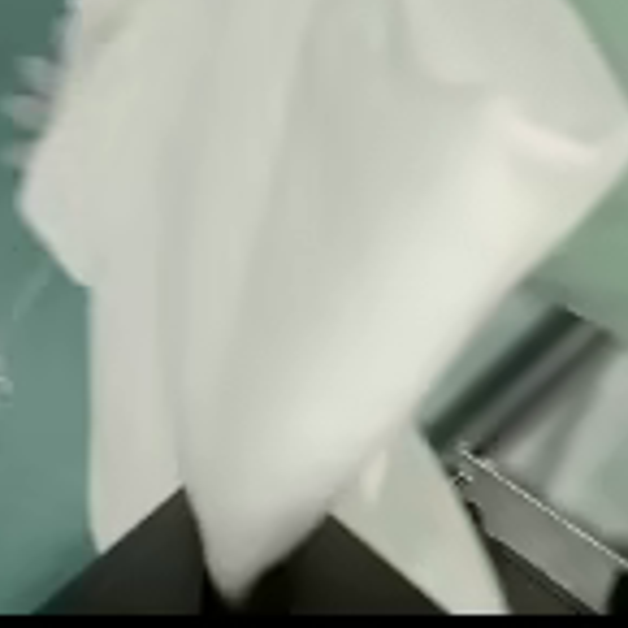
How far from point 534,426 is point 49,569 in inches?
10.39

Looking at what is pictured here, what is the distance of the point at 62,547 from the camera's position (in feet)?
1.693

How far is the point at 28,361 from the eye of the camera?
0.476 metres

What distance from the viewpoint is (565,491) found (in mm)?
469

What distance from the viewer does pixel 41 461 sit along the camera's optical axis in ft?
1.626

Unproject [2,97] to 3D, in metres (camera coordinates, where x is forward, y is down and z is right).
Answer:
(0.433, -0.097, -0.139)

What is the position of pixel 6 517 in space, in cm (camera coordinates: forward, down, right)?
(51.3, 10.8, -16.2)

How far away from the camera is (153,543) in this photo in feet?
0.500

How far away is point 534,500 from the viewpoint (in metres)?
0.472

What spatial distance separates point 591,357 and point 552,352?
0.053 ft

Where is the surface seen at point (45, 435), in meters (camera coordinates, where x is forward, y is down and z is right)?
(0.490, 0.061, -0.135)

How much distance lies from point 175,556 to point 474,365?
1.035 feet

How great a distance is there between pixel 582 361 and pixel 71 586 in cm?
34.2

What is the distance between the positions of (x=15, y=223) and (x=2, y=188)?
17 mm

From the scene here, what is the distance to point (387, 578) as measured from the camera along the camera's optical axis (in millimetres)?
144

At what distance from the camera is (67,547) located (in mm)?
516

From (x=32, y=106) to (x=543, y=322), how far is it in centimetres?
24.3

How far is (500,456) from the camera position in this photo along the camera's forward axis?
0.466 meters
